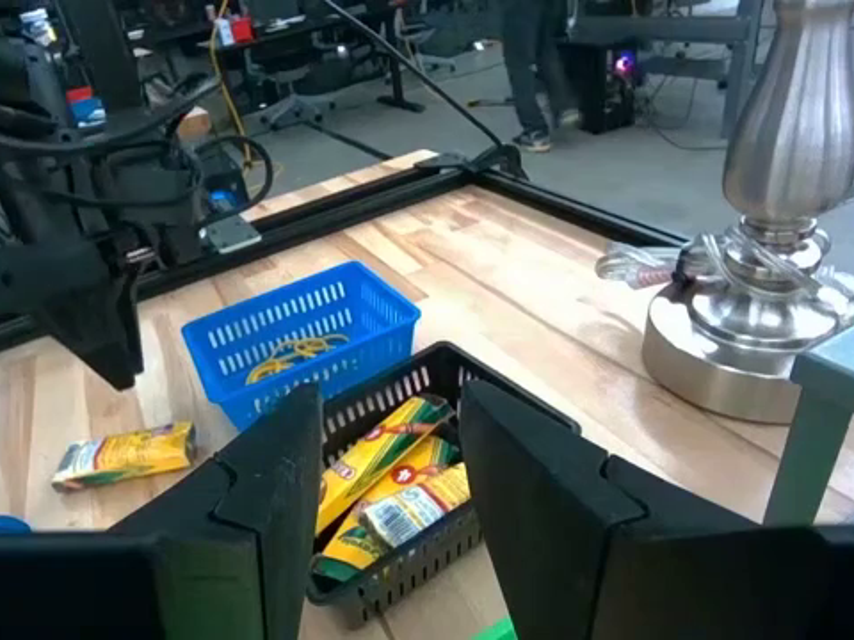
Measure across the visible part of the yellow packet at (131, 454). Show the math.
Physical span ≈ 9.6 cm
Opposite edges: (58, 469), (194, 442)
Span in pixels = √((194 - 58)² + (469 - 442)²) = 139 px
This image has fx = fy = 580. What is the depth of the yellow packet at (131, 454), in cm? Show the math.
Depth = focal length × physical span / span in pixels = 580 × 9.6 / 139 = 40.1 cm
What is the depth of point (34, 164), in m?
0.303
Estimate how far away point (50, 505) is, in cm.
38.9
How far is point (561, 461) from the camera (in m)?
0.072
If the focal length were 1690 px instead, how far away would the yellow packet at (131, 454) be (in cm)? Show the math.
Depth = focal length × physical span / span in pixels = 1690 × 9.6 / 139 = 116.7 cm
